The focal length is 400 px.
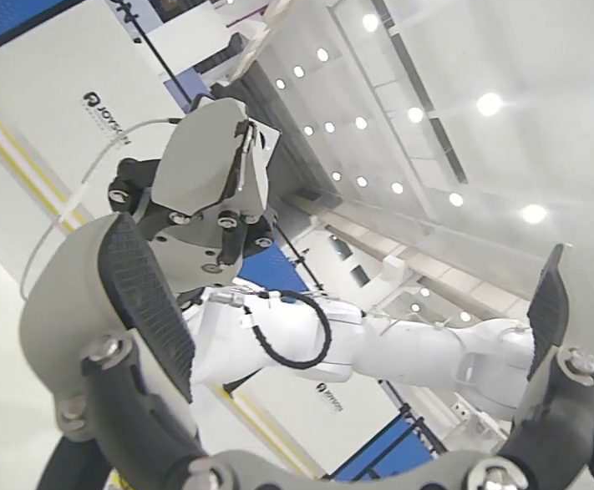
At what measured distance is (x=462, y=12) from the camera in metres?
7.034

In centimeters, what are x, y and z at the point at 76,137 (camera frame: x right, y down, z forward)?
(-153.8, -75.6, 297.6)

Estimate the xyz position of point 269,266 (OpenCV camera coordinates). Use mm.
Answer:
(-228, 183, 3506)

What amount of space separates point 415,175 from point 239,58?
255.16 inches

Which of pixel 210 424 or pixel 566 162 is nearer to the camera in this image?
pixel 210 424

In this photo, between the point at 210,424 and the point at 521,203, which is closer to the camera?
the point at 210,424

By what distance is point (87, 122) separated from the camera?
2958 millimetres

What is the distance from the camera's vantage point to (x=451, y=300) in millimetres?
10576

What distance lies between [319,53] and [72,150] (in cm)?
970.7

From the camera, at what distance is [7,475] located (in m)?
0.383

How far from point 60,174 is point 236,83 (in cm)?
1162.0

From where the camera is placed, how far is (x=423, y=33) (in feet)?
26.711

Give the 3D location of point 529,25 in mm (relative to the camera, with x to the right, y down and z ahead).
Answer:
(3940, -3780, 6076)

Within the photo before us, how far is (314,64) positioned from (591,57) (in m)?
7.815

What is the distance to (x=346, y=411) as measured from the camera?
415.2cm

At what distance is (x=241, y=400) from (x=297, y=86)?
37.123 ft

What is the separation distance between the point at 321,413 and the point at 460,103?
24.006 feet

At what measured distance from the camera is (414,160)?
10682 millimetres

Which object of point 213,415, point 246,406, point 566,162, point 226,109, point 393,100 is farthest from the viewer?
point 393,100

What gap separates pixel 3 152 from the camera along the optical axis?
281.8 centimetres

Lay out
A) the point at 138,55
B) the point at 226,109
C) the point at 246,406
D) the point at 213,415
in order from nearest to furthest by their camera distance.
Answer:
the point at 226,109 → the point at 138,55 → the point at 213,415 → the point at 246,406

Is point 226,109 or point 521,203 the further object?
point 521,203

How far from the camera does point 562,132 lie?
6.659 m
